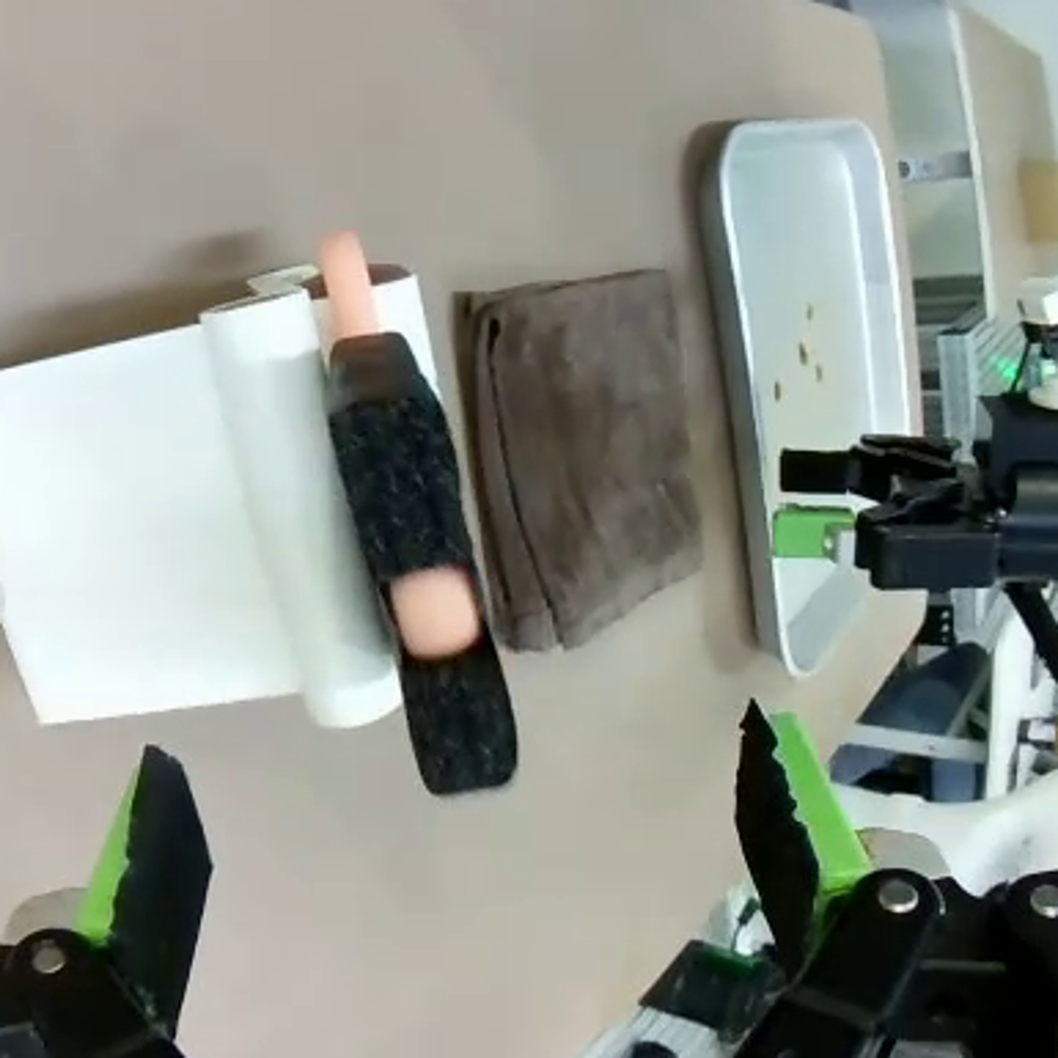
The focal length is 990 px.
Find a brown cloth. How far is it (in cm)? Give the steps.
Position in the image: (570, 375)
Opposite edges: (560, 283), (602, 627)
Size in pixels = sqrt((602 - 560)^2 + (627 - 283)^2) = 347 px
Physical size: about 16.2 cm
Depth = focal length * physical size / size in pixels = 990 * 16.2 / 347 = 46.2 cm
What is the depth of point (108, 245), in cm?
28.3
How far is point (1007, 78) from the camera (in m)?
1.914
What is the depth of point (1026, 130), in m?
2.044
